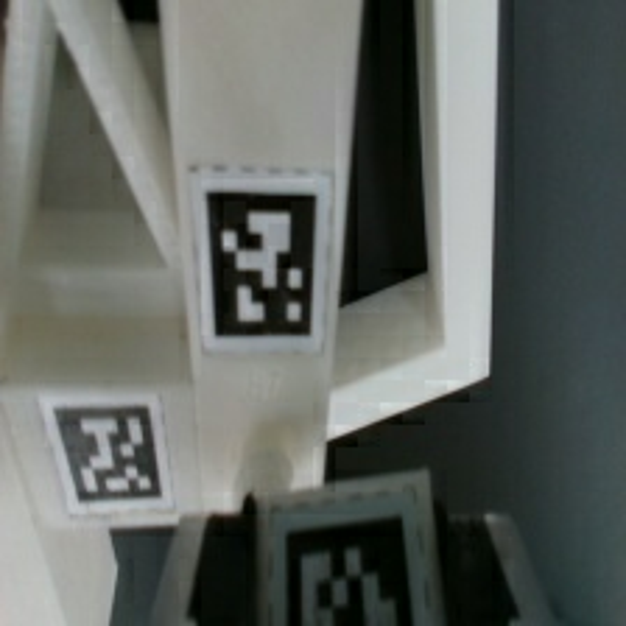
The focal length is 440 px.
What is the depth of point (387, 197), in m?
0.205
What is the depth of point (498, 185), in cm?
21.0
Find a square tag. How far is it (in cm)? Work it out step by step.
Position in the image: (110, 454)
Edges: (55, 459), (164, 445)
Apparent span = √((164 - 55)² + (459 - 445)²) = 110 px
Real span ≈ 2.4 cm
Distance from the camera = focal length · real span / apparent span = 440 · 2.4 / 110 = 9.6 cm
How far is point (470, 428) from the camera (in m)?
0.278
